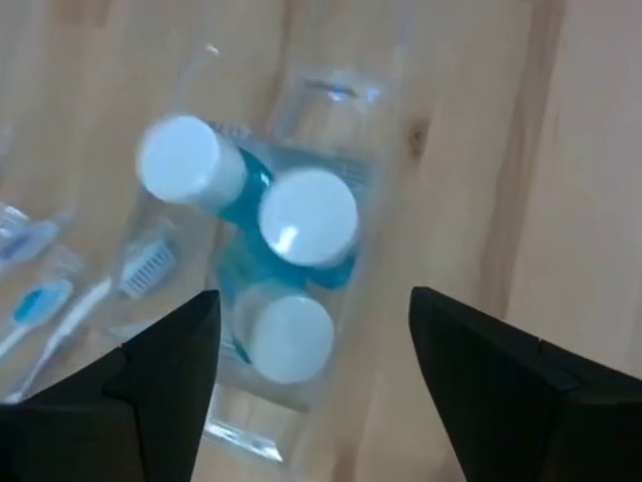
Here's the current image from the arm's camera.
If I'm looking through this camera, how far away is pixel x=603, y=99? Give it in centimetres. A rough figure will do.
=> About 18 cm.
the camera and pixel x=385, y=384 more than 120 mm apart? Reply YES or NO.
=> YES.
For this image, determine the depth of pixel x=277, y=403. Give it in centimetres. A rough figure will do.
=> About 19 cm.
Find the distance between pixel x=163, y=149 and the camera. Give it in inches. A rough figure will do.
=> About 4 in.
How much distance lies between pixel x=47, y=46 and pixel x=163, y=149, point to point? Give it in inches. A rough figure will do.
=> About 7 in.
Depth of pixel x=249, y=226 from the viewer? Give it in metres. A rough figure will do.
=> About 0.14 m.
